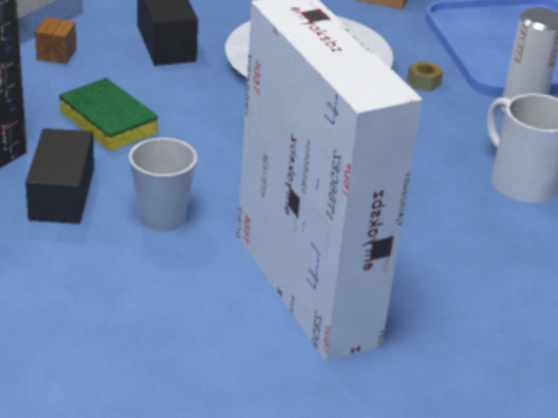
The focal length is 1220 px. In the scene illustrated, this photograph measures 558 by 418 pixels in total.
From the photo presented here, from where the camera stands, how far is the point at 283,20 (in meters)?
1.11

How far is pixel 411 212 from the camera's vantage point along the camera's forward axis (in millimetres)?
1363

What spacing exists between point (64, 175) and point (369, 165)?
395 millimetres

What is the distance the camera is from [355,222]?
1.07 metres

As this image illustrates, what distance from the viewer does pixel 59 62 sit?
5.165 feet

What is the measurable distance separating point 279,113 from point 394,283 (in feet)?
0.79

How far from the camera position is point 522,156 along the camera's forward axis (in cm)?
136.4

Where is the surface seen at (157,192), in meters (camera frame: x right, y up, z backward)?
(-0.126, 0.017, -1.263)

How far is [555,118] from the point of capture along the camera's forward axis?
4.610ft

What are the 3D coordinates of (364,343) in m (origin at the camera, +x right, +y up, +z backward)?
(0.081, -0.129, -1.169)

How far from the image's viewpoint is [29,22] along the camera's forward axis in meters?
1.61

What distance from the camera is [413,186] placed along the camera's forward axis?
4.606ft

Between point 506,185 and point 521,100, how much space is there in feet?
0.32

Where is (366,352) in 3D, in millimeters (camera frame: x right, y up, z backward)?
(84, -138, -1176)

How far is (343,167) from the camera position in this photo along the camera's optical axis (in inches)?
40.87

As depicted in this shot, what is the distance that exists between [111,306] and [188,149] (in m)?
0.20
